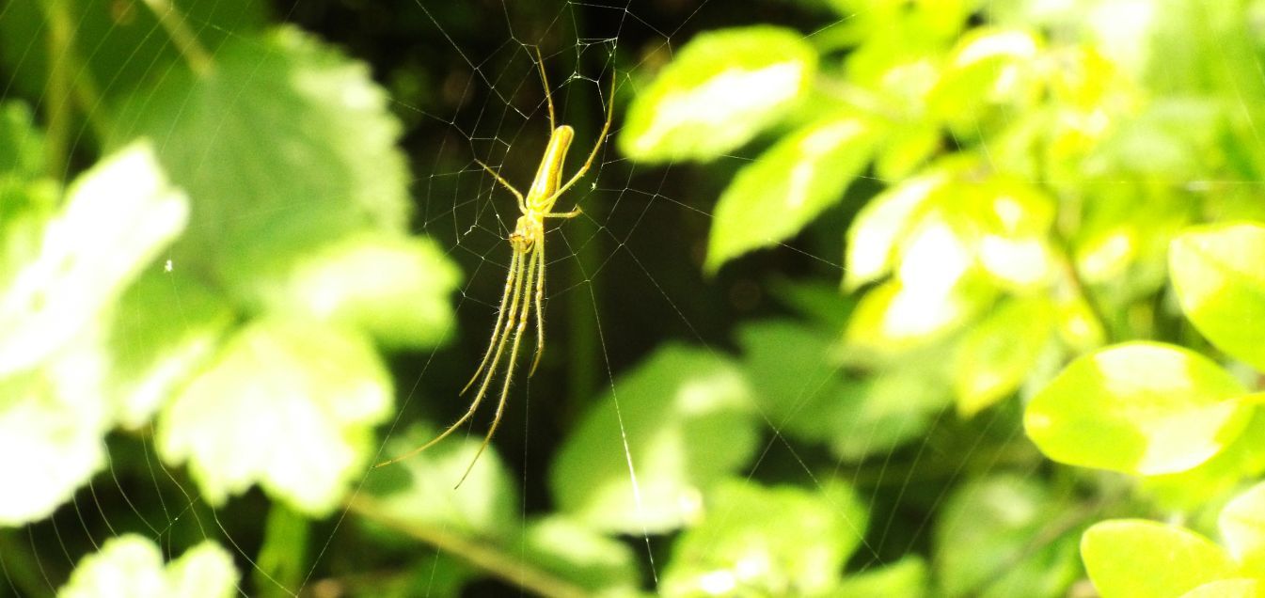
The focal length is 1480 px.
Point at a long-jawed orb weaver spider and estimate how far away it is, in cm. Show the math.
Pixel: (524, 268)
Opposite edges: (459, 484), (611, 75)
Size in the image = √((611 − 459)² + (484 − 75)²) = 436 px
Physical size ≈ 3.9 cm
Distance from the camera = focal length × physical size ÷ size in the image = 1480 × 3.9 ÷ 436 = 13.2 cm
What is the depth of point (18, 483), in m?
0.118
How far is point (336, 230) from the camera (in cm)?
12.8
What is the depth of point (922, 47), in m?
0.103
